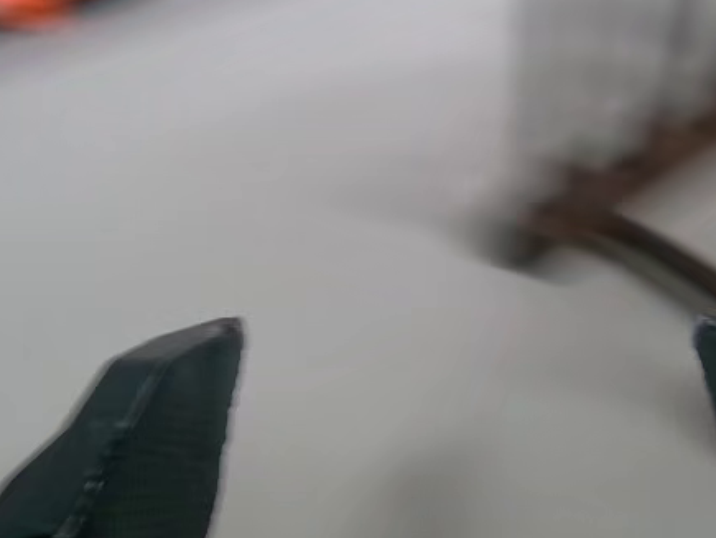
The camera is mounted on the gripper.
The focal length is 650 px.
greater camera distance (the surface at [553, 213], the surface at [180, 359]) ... The surface at [553, 213].
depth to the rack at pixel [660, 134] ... 235 millimetres.
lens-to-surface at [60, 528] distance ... 57 millimetres.
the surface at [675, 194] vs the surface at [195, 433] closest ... The surface at [195, 433].
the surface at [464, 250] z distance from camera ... 221 millimetres.
